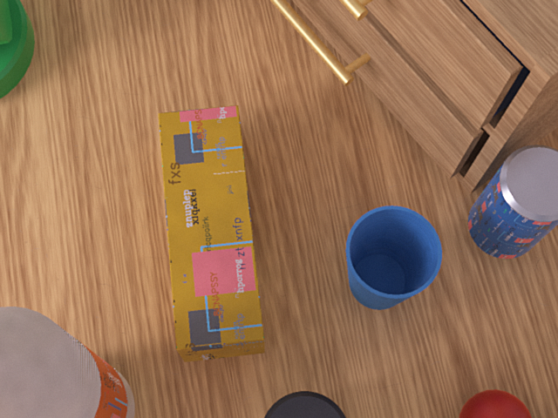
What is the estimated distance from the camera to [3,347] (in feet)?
1.511

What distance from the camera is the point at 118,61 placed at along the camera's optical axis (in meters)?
0.833

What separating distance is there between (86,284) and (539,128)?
0.428 meters

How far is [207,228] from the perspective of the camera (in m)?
0.704

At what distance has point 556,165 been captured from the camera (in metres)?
0.672

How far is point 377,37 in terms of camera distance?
72.6 centimetres

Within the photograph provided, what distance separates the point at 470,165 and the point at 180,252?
28.8 cm

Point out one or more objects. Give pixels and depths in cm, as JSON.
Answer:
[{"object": "box", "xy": [210, 235], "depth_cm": 70.3}, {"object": "cup", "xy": [391, 256], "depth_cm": 76.5}]

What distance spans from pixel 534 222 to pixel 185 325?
29.1cm

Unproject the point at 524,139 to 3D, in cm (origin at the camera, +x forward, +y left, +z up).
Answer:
(73.3, -21.5, 6.1)

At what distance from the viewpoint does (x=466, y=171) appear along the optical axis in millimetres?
786

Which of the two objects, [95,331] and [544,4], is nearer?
[544,4]

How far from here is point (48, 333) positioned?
50.2cm

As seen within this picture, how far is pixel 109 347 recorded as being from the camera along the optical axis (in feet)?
2.439

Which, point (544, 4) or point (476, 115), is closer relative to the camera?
point (544, 4)

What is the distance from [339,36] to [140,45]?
201mm

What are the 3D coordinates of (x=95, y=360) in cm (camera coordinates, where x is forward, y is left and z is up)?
(59.1, 13.0, -10.7)

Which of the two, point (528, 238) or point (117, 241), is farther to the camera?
point (117, 241)
